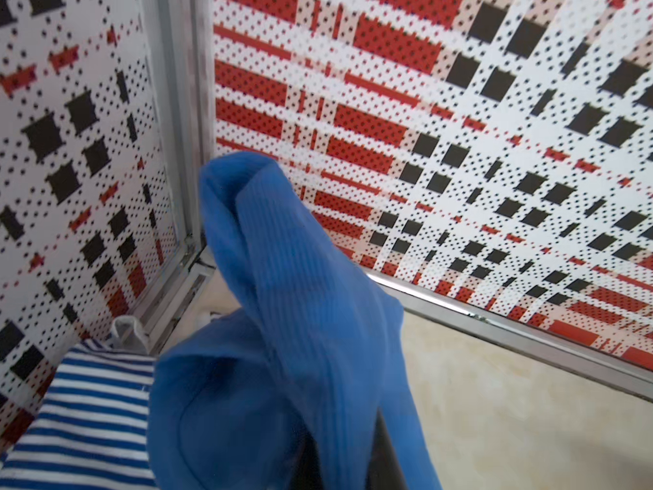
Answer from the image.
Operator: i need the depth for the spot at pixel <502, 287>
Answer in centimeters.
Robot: approx. 42.8 centimeters
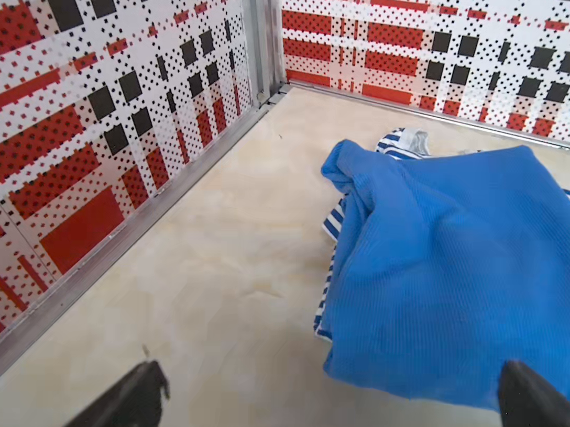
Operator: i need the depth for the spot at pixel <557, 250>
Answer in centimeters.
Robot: approx. 19.2 centimeters
